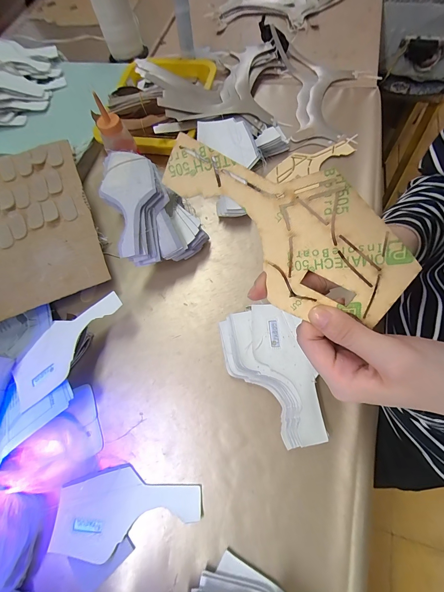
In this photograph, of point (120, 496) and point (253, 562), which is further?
point (120, 496)

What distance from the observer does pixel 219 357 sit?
13.97 inches

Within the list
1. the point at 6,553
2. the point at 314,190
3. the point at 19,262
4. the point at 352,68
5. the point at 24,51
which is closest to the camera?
the point at 314,190

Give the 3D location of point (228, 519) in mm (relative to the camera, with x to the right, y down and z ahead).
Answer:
(7, 246, 291)

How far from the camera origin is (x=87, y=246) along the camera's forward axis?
398 millimetres

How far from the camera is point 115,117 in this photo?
15.28 inches

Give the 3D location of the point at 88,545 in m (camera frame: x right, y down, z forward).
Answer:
(-0.146, 0.273, 0.288)

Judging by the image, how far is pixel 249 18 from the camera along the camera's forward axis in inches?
27.13

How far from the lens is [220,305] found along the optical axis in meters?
0.385

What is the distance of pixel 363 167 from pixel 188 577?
62.2 cm

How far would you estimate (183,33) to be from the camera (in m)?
0.553

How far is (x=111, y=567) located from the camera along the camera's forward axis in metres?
0.280

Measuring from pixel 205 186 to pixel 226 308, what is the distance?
23.4 cm

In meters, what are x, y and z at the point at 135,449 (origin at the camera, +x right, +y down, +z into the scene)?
(-0.107, 0.189, 0.323)

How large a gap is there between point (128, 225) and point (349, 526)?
43.3 centimetres

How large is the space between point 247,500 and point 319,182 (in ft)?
1.082

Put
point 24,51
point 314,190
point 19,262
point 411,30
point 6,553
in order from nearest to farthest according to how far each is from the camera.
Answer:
point 314,190
point 6,553
point 19,262
point 24,51
point 411,30

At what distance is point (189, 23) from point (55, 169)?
42.4 cm

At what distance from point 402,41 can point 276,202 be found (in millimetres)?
941

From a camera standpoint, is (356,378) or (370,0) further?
(370,0)

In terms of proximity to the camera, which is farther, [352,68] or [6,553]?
[352,68]

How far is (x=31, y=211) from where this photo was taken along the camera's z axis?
41.6 cm

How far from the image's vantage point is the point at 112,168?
1.239 ft
